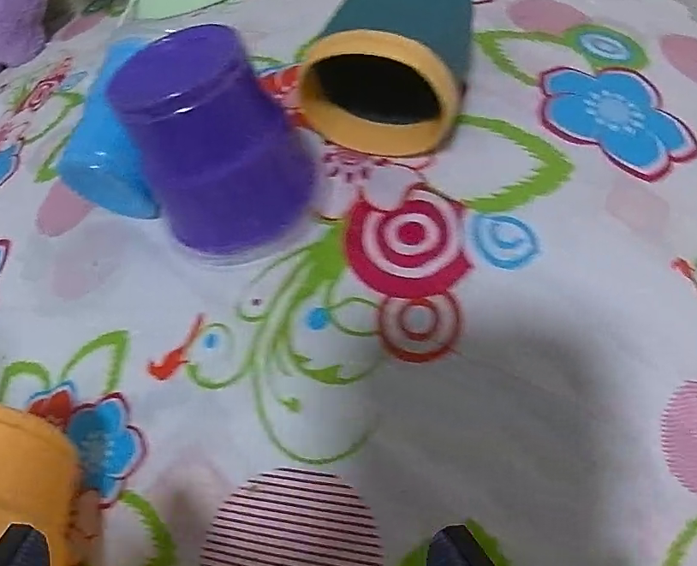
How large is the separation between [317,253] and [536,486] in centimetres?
11.7

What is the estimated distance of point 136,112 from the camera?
0.161 metres

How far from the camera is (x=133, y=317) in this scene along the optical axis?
0.682 ft

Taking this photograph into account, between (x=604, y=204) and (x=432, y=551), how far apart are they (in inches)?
6.05

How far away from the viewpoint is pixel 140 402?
0.601 feet

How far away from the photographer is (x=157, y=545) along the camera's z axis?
0.149m

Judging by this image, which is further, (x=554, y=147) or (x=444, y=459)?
(x=554, y=147)

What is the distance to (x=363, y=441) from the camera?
0.159 m

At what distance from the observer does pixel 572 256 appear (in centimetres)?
18.3

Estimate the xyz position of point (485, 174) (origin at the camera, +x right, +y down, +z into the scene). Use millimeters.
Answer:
(58, -46, 213)

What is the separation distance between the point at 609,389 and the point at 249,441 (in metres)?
0.120

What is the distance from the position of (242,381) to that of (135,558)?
0.239 ft

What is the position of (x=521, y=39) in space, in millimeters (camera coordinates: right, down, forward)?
(103, -141, 269)

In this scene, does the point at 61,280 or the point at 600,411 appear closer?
the point at 600,411

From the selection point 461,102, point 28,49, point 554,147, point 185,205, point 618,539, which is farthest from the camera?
point 28,49

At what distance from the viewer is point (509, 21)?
282 millimetres

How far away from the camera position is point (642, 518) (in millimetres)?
128

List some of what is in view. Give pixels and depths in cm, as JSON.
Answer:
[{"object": "blue cup", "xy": [100, 146], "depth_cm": 20.4}, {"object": "purple cup", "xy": [211, 142], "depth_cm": 17.2}]
